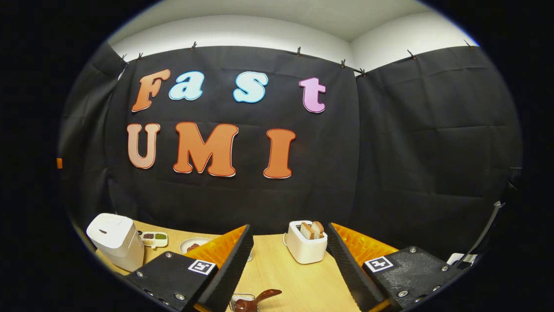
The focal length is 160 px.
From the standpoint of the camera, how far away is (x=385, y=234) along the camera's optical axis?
68.2 centimetres

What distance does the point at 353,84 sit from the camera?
1022 mm

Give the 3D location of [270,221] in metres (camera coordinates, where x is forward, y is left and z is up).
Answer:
(0.863, 0.046, -0.435)

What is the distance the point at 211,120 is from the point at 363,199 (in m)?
1.083

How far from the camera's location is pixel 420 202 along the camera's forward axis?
0.544 meters

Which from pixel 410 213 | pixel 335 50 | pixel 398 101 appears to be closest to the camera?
pixel 410 213

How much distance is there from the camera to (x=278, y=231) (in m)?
0.875

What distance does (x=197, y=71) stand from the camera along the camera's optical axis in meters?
0.753

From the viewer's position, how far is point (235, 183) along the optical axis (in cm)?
81.9

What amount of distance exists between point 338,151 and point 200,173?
834mm

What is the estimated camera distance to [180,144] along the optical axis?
2.438 ft

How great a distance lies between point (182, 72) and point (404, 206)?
5.270ft

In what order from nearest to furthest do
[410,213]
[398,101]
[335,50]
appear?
[410,213] < [398,101] < [335,50]

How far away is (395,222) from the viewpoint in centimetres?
64.4

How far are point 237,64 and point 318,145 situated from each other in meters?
0.768

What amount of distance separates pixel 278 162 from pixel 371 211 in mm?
696

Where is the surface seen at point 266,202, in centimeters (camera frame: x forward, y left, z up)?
(85.7, 6.4, -30.0)

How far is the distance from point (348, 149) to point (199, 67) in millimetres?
1150

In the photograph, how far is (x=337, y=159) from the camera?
3.142 feet

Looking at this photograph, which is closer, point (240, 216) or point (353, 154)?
point (240, 216)

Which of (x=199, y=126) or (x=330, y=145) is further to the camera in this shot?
(x=330, y=145)

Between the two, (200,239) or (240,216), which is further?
(240,216)

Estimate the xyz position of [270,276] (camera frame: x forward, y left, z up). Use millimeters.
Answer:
(412, 34, -490)
